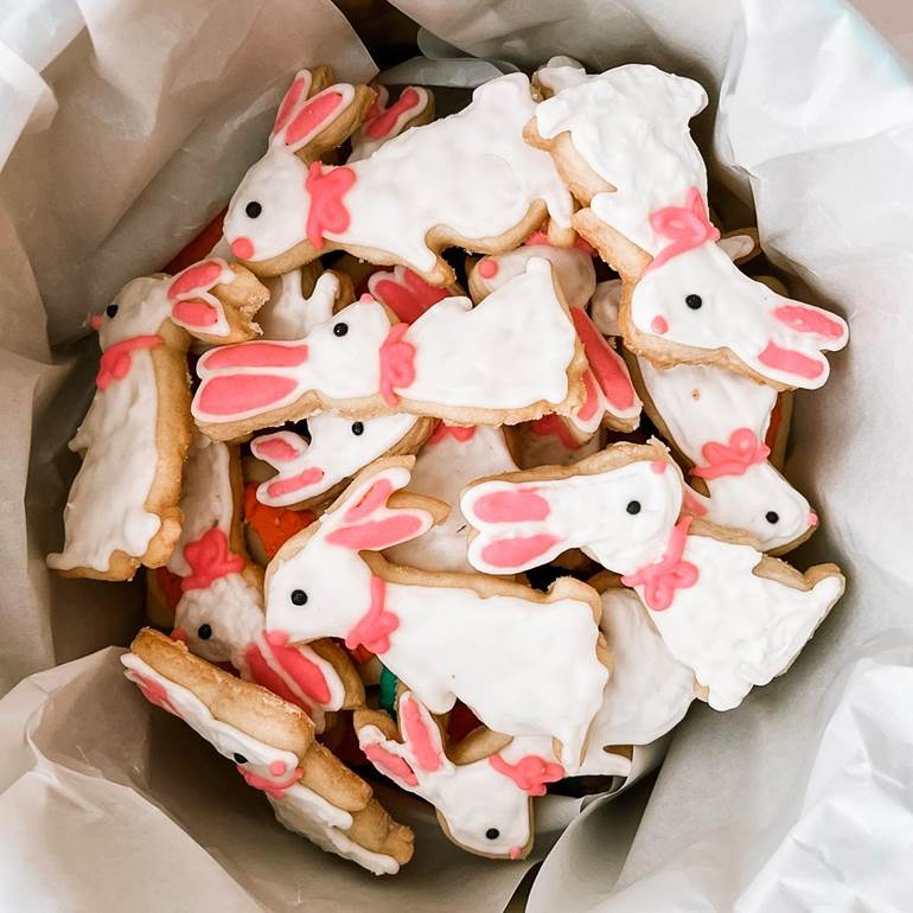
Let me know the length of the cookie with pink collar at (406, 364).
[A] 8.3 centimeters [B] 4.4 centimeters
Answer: [A] 8.3 centimeters
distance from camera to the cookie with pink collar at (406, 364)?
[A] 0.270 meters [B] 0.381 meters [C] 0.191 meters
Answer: [B] 0.381 meters
